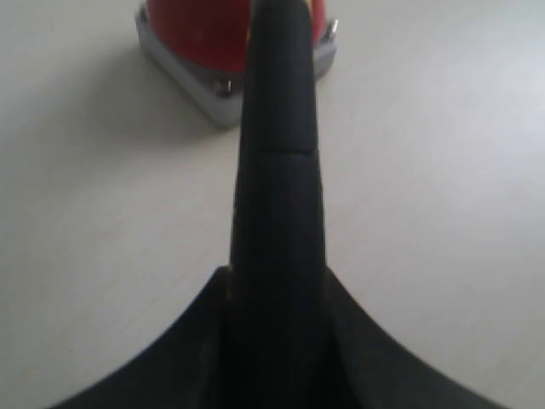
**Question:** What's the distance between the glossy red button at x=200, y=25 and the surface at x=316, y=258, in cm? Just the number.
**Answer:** 14.6

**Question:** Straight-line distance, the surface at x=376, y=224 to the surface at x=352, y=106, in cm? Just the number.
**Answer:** 7.4

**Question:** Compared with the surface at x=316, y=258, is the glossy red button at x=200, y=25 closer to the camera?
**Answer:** no

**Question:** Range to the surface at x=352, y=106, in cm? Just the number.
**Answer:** 24.0

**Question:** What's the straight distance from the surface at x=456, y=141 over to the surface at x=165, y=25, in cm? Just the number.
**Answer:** 16.4

